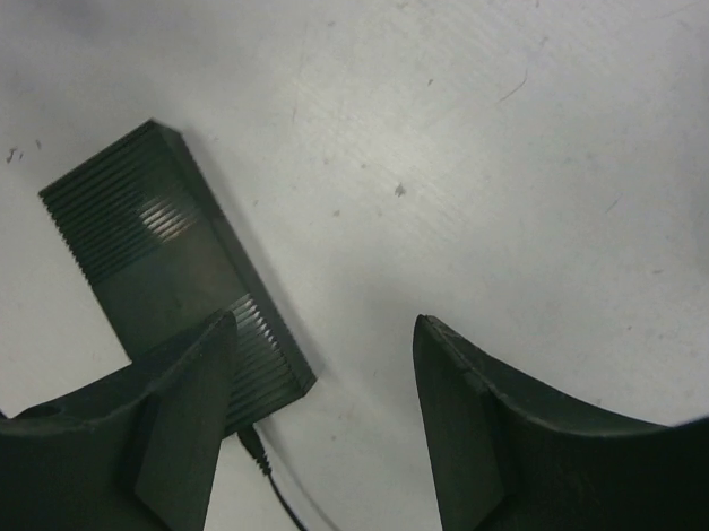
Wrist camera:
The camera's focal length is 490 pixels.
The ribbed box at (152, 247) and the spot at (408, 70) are 14.2 cm apart.
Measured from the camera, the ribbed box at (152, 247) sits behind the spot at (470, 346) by 9.8 cm.
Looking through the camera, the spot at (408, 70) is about 22.8 cm away.
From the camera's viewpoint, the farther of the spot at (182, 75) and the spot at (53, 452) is the spot at (182, 75).
